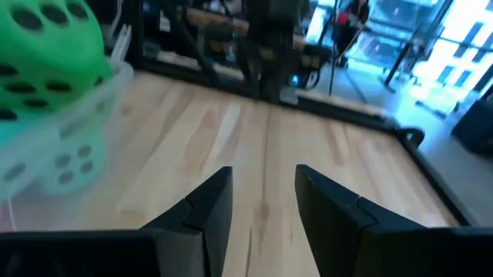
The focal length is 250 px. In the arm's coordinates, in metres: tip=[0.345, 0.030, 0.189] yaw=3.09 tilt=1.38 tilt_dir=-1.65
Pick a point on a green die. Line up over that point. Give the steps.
Green die: at (54, 62)
Where the gripper would land: below the image
Offset right in the image ≈ -0.139 m
Offset up in the image ≈ 0.081 m
Image right, in the arm's axes = (cos(yaw), sin(yaw)) = (cos(3.09), sin(3.09)) = (-0.999, 0.052)
Image up, in the arm's axes = (-sin(yaw), cos(yaw)) = (-0.052, -0.999)
Move = offset right × image right + offset up × image up = -0.139 × (-0.999, 0.052) + 0.081 × (-0.052, -0.999) = (0.135, -0.088) m
Goal = tip + move = (0.345, 0.030) + (0.135, -0.088) = (0.480, -0.058) m
Length of the move = √(0.135² + (-0.088)²) = 0.161 m
Lined up to begin with (within 0.02 m)? 0.161 ≥ 0.02, so no
